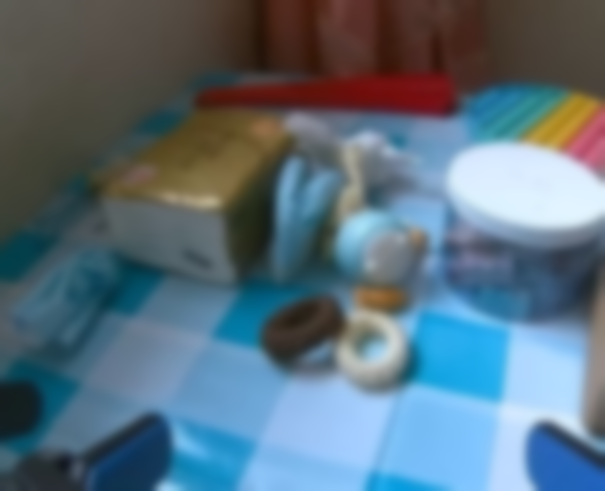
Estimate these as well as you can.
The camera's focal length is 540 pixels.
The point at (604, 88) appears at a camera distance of one hundred ten centimetres.
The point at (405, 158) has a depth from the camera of forty-one centimetres.
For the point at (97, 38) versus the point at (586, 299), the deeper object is the point at (97, 38).
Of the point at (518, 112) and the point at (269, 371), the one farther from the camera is the point at (518, 112).
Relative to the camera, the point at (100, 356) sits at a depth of thirty-one centimetres.
